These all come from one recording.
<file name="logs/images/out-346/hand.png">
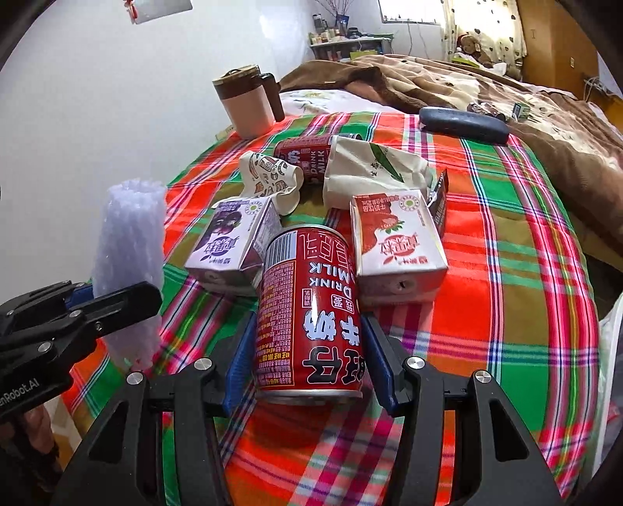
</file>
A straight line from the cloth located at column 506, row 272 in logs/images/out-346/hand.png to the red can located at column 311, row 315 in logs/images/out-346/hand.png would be 14.6 centimeters long.
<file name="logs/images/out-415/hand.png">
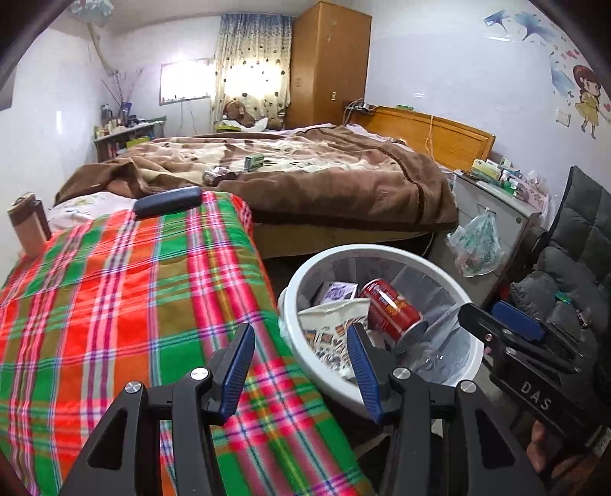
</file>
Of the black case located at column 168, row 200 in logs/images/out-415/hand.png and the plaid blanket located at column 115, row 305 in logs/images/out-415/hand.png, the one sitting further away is the black case.
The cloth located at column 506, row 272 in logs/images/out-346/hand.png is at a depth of 12.7 centimeters.
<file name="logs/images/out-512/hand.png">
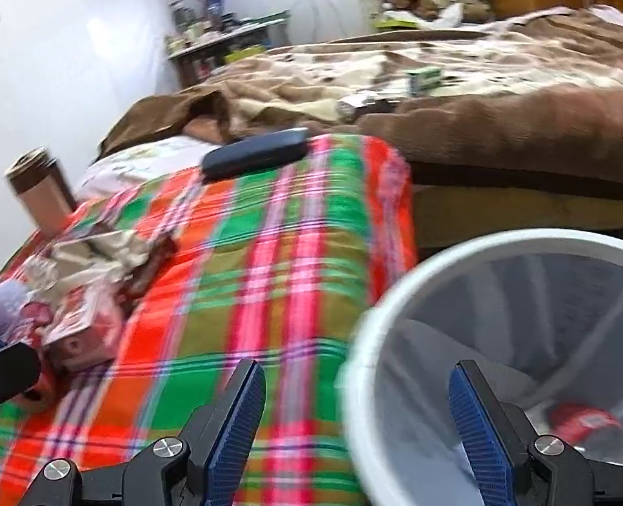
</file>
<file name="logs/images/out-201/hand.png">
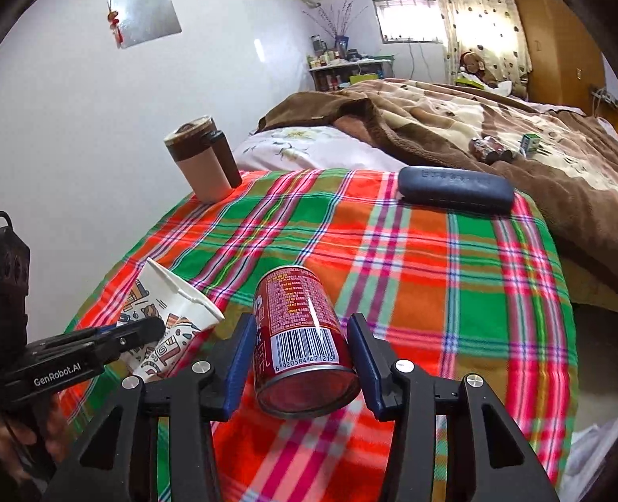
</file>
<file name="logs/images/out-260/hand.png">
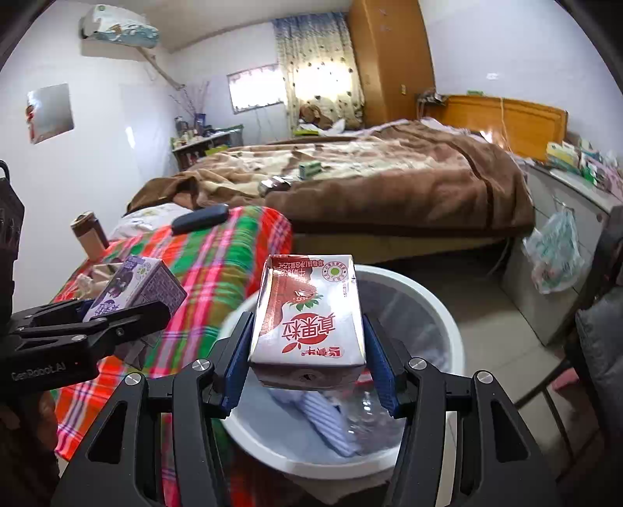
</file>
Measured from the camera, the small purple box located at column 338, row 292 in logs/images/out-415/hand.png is 29.8 centimeters away.
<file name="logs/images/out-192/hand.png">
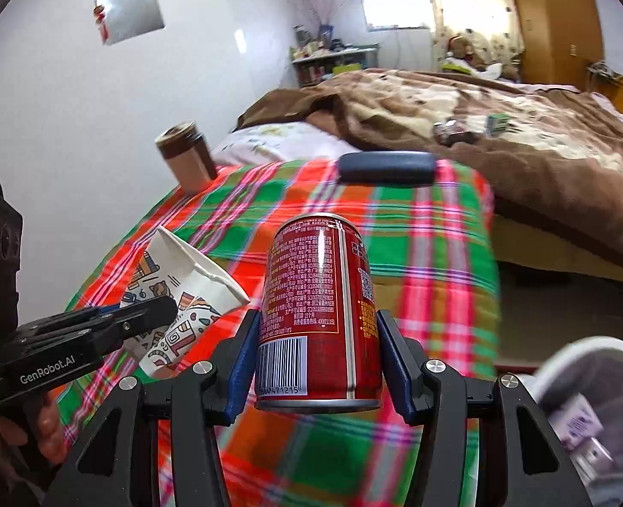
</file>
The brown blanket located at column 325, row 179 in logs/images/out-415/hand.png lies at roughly 71.1 centimeters from the camera.
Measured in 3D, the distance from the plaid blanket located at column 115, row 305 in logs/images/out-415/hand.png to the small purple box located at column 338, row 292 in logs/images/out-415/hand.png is 27.8 centimeters.
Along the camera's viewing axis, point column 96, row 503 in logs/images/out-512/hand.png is 6.0 centimeters out.
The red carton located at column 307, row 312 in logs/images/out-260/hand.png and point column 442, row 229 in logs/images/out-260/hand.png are 70.2 centimeters apart.
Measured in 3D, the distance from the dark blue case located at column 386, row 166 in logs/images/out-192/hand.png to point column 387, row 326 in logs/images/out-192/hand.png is 29.0 centimeters.
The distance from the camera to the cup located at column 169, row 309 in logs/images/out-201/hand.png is 15.7 centimeters.
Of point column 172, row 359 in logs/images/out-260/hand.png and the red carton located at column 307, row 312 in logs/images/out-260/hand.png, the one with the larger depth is point column 172, row 359 in logs/images/out-260/hand.png.
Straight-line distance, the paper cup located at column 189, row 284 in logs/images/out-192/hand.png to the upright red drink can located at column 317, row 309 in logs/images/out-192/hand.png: 11.2 centimeters.
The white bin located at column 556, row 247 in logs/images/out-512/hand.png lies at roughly 24.4 centimeters from the camera.
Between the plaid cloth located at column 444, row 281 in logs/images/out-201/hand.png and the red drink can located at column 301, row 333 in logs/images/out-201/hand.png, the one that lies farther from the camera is the plaid cloth.
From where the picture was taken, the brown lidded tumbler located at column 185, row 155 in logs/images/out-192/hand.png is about 41.5 centimeters away.
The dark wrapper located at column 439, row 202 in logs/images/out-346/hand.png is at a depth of 16.3 centimeters.
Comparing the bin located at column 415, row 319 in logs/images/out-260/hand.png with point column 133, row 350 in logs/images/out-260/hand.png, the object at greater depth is the bin located at column 415, row 319 in logs/images/out-260/hand.png.
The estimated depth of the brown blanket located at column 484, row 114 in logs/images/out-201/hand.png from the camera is 67.1 centimeters.
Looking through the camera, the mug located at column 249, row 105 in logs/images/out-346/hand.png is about 33.9 centimeters away.
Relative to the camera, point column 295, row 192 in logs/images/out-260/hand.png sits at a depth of 70.4 centimeters.
